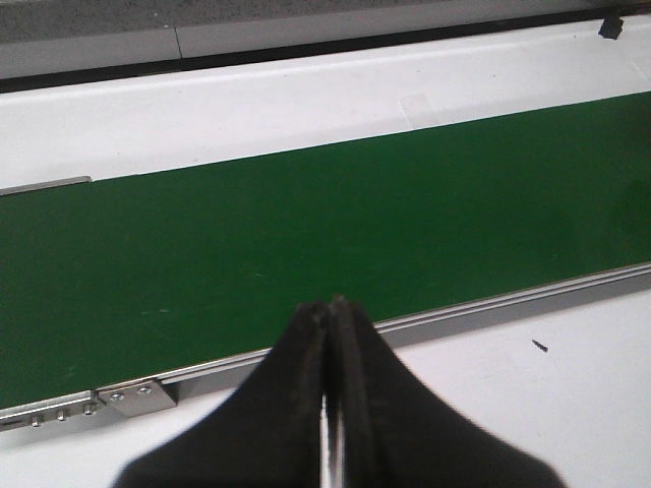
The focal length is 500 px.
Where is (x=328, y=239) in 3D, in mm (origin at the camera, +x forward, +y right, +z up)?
(346, 1, -12)

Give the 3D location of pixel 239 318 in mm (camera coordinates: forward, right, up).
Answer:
(313, -55, -61)

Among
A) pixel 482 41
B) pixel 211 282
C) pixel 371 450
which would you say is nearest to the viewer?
pixel 371 450

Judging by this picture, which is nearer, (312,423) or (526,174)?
(312,423)

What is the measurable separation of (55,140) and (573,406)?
483 mm

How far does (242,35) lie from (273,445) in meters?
0.492

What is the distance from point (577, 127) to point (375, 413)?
1.333ft

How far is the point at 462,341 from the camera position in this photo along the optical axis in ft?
1.268

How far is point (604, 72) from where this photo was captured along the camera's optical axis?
0.551 m

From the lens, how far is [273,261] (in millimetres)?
335

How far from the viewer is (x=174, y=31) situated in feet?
1.566

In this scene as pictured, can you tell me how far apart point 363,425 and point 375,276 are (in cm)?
26.3

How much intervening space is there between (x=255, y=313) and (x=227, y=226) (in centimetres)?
6.8

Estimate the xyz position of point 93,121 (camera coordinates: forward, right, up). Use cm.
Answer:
(47.2, -21.9, 9.4)

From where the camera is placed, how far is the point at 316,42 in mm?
535

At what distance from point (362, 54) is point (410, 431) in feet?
1.704

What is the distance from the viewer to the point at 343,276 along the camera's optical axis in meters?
0.333

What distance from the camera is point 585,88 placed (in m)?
0.536

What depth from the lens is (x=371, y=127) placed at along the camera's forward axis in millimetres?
490

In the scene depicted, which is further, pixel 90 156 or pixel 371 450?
pixel 90 156

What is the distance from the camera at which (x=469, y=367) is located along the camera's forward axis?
0.376m

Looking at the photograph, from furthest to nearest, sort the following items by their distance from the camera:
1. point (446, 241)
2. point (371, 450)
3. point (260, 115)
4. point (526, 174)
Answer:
point (260, 115), point (526, 174), point (446, 241), point (371, 450)
